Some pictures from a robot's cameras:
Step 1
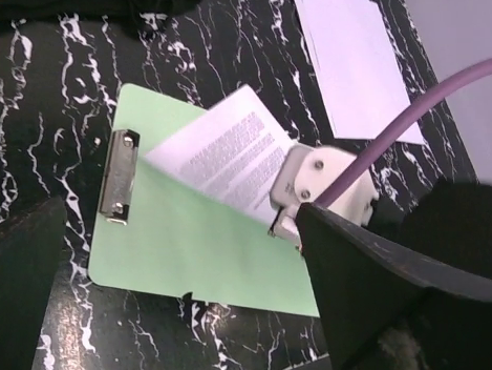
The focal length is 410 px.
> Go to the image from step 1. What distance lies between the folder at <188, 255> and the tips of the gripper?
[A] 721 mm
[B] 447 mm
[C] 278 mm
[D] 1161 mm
C
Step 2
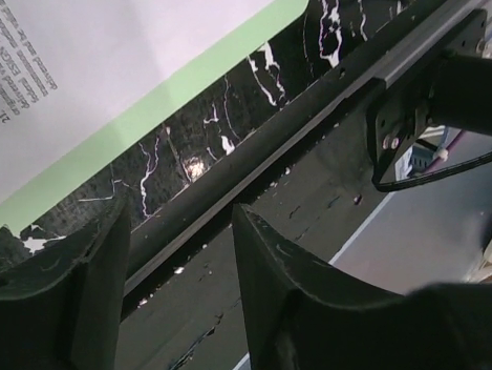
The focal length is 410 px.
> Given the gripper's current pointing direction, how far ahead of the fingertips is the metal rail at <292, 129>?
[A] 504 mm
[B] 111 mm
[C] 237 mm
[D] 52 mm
B
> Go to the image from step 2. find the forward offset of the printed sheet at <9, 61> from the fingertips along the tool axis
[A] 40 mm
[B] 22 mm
A
